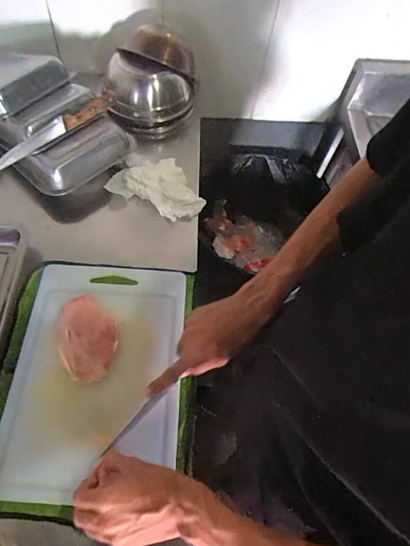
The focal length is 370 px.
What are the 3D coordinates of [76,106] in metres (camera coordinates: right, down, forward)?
(-0.249, -0.322, 0.705)

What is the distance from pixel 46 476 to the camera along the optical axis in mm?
460

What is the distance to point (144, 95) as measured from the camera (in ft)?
2.569

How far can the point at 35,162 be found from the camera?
679 mm

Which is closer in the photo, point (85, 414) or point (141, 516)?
point (141, 516)

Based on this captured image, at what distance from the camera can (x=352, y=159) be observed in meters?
1.071

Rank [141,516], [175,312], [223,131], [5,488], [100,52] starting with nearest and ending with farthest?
[141,516], [5,488], [175,312], [100,52], [223,131]

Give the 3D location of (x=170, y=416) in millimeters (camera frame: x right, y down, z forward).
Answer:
(-49, 203, 518)

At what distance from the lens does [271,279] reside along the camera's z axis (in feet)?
1.545

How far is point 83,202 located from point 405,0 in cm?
81.3

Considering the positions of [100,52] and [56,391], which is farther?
[100,52]

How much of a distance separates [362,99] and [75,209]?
2.517 ft

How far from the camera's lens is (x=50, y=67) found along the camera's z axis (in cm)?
71.7

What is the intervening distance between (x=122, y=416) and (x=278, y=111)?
0.910 m

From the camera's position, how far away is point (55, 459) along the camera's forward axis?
46.8 centimetres

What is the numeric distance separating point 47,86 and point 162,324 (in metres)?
0.533

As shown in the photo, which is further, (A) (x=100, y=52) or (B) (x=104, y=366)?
(A) (x=100, y=52)

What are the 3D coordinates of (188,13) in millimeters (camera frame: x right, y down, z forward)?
(-42, -638, 915)

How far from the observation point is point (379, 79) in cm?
93.2

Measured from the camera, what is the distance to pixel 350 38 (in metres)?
0.901

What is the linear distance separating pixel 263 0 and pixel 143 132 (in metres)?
0.620

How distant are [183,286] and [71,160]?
314 mm

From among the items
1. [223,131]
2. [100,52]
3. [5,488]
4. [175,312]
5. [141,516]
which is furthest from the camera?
[223,131]
